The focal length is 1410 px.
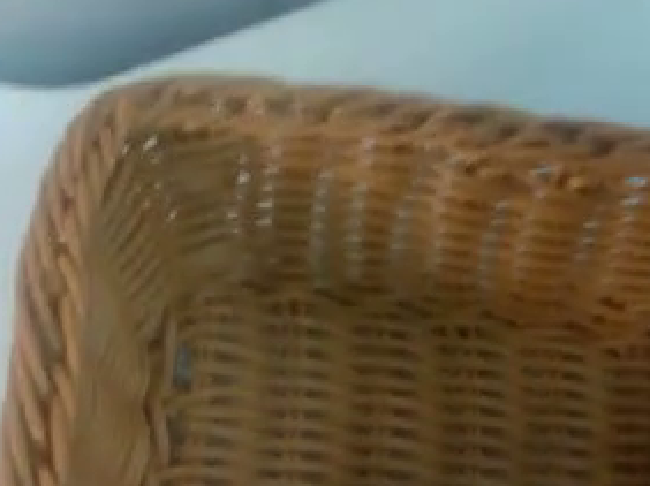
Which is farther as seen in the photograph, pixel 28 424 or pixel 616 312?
pixel 616 312

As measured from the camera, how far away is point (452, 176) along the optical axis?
13.69 inches

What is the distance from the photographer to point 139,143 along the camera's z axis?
33.2 cm

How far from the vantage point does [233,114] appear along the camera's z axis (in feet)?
1.10

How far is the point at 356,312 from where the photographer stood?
0.38 m

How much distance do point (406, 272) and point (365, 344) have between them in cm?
2.2

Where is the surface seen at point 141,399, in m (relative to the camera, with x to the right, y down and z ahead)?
(-0.045, 0.038, 0.348)

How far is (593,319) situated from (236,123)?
117 mm

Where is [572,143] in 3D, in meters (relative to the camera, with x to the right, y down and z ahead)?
(0.061, -0.024, 0.344)

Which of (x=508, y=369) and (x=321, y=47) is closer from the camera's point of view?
(x=508, y=369)

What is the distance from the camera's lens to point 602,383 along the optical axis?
0.38 m

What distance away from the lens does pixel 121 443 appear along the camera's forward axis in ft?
1.09

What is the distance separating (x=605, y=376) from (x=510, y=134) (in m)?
0.08

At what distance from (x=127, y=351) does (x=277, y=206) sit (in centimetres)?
5.2

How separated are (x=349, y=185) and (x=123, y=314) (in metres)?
0.06

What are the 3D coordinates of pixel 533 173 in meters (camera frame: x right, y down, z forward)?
(0.052, -0.017, 0.350)

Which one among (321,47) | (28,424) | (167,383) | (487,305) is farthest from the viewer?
(321,47)

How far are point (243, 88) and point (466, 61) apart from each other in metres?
0.12

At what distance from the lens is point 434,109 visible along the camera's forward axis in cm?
34.3

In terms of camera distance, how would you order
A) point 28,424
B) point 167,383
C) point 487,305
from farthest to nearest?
1. point 487,305
2. point 167,383
3. point 28,424

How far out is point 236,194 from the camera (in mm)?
351

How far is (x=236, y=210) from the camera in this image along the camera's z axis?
35.6cm

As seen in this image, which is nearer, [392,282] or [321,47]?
[392,282]
